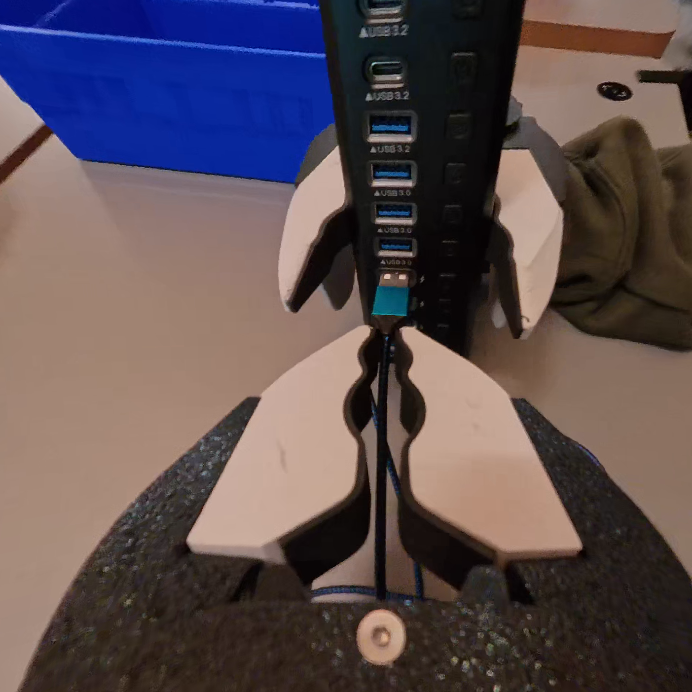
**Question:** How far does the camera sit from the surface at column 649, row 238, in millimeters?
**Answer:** about 210 millimeters

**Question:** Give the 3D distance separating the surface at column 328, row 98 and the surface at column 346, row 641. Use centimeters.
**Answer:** about 30.3 centimeters

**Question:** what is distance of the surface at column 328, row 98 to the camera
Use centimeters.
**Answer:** about 27.5 centimeters

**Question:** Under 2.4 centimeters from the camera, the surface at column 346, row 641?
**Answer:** no

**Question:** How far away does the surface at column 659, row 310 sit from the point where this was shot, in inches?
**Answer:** about 8.6 inches

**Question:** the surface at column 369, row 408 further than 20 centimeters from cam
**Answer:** no

